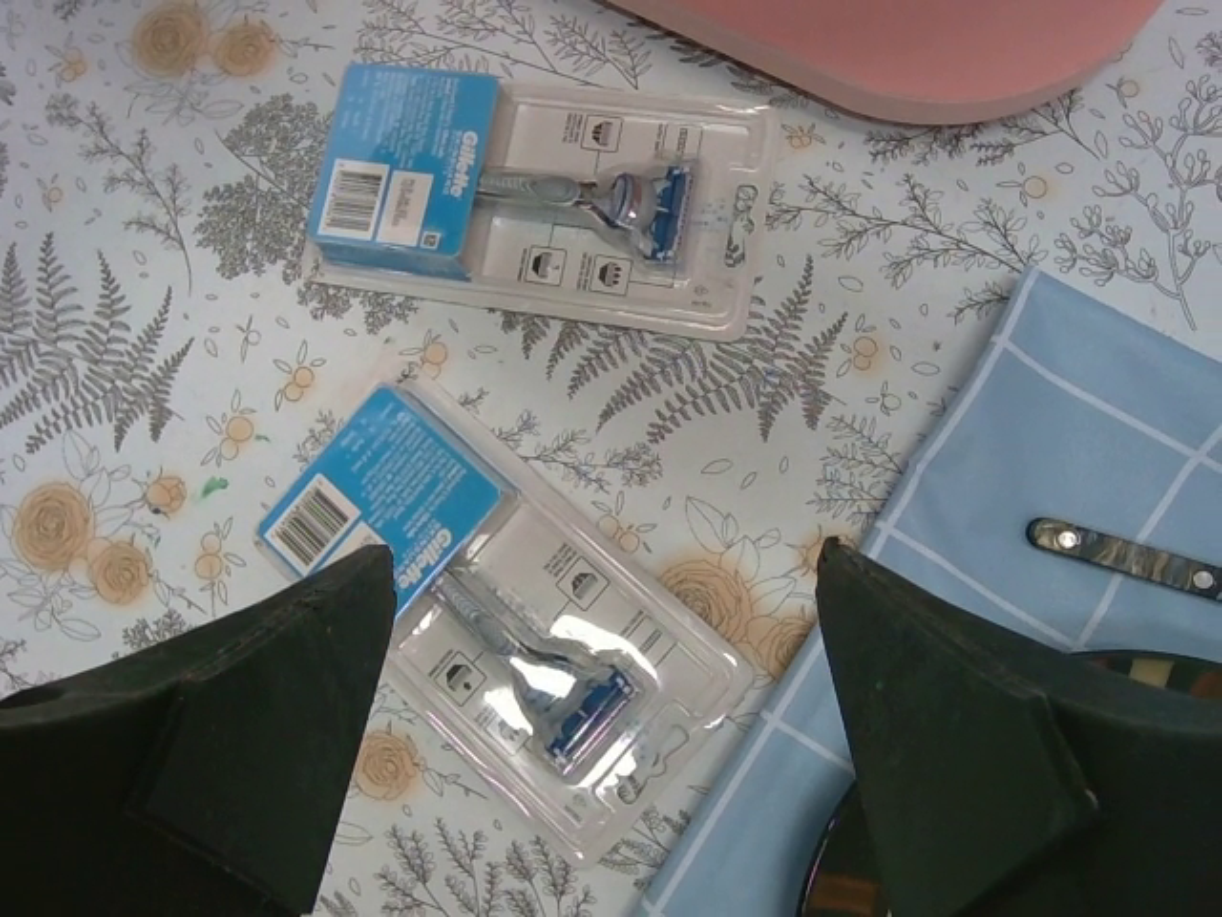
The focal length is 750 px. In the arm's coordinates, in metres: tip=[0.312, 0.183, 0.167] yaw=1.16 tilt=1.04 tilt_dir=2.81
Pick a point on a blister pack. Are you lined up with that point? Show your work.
Blister pack: pixel (548, 658)
Going straight down, the gripper lands at: (659, 577)
Offset right in the picture ≈ -0.043 m
Offset up in the picture ≈ -0.032 m
Picture right, in the arm's axes = (cos(yaw), sin(yaw)) = (cos(1.16), sin(1.16)) = (0.399, 0.917)
Picture up, in the arm's axes = (-sin(yaw), cos(yaw)) = (-0.917, 0.399)
Move = offset right * picture right + offset up * picture up = -0.043 * (0.399, 0.917) + (-0.032) * (-0.917, 0.399) = (0.012, -0.052) m
Target = tip + move = (0.312, 0.183) + (0.012, -0.052) = (0.324, 0.131) m
Length of the move = sqrt(0.012^2 + (-0.052)^2) = 0.053 m
Lined up (within 0.02 m)? 0.053 >= 0.02, so no
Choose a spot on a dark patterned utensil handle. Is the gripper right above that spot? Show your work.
Dark patterned utensil handle: pixel (1066, 539)
Going straight down, the gripper lands at: (659, 577)
Offset right in the picture ≈ 0.148 m
Offset up in the picture ≈ 0.012 m
Picture right, in the arm's axes = (cos(yaw), sin(yaw)) = (cos(1.16), sin(1.16)) = (0.399, 0.917)
Picture up, in the arm's axes = (-sin(yaw), cos(yaw)) = (-0.917, 0.399)
Move = offset right * picture right + offset up * picture up = 0.148 * (0.399, 0.917) + 0.012 * (-0.917, 0.399) = (0.048, 0.141) m
Target = tip + move = (0.312, 0.183) + (0.048, 0.141) = (0.360, 0.324) m
Length of the move = sqrt(0.048^2 + 0.141^2) = 0.149 m
Lined up (within 0.02 m)? 0.149 >= 0.02, so no
